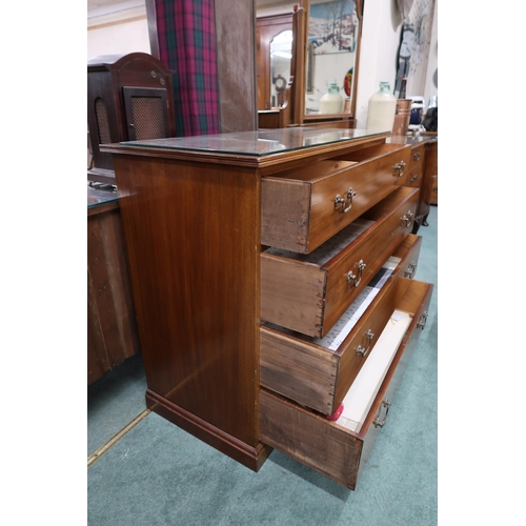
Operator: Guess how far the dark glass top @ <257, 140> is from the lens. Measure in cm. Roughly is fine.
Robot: 145 cm.
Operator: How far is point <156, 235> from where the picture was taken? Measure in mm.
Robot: 1441 mm.
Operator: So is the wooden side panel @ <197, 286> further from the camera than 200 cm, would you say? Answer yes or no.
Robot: No.
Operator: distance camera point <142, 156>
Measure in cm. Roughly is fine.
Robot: 135 cm.
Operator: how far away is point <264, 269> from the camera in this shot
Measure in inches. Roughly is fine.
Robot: 50 in.
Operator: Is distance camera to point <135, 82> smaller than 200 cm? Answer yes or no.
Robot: Yes.
